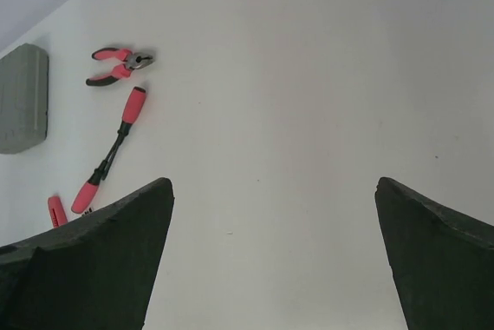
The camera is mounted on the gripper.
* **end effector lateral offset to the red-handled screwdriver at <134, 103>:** left by 21.3 cm
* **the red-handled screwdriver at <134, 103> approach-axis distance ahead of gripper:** 28.9 cm
